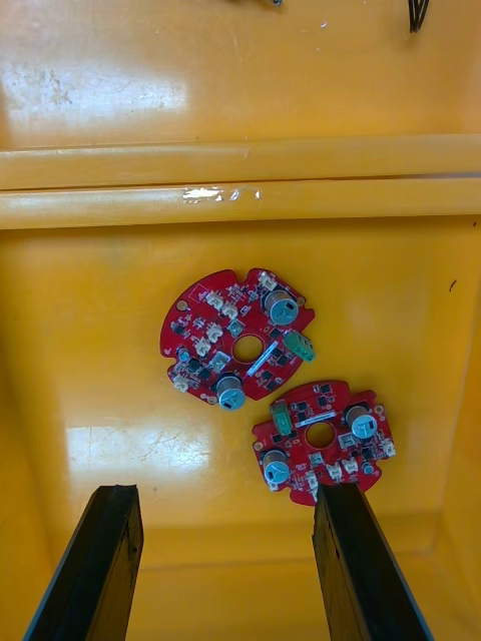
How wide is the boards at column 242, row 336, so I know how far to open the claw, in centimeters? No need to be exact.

9

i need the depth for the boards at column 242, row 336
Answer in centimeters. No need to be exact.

24

